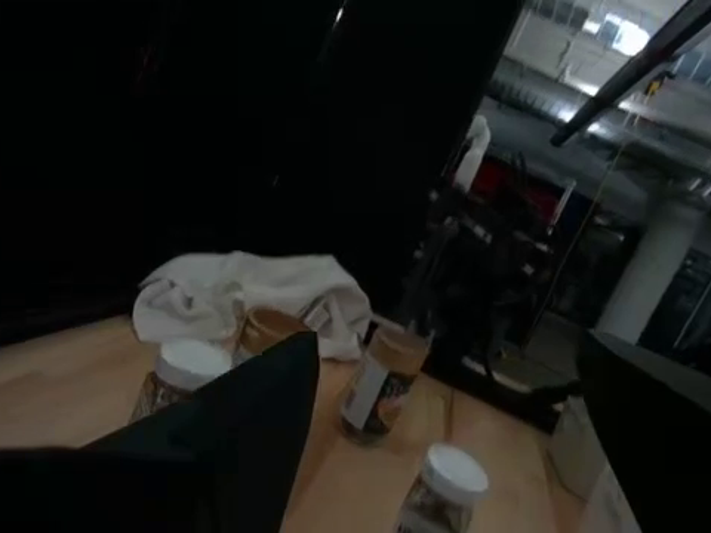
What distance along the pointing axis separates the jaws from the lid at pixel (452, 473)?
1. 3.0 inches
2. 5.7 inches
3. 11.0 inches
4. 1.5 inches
2. 5.7 inches
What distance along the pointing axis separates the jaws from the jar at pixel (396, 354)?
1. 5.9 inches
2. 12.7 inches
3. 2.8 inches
2. 12.7 inches
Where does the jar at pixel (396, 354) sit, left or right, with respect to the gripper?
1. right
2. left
2. left
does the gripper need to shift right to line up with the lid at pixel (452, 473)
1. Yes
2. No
1. Yes
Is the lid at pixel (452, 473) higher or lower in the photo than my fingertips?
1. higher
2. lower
2. lower
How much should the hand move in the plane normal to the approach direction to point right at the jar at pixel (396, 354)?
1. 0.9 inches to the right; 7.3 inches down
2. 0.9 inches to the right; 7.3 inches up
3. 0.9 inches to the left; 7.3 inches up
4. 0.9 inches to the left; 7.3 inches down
4. 0.9 inches to the left; 7.3 inches down
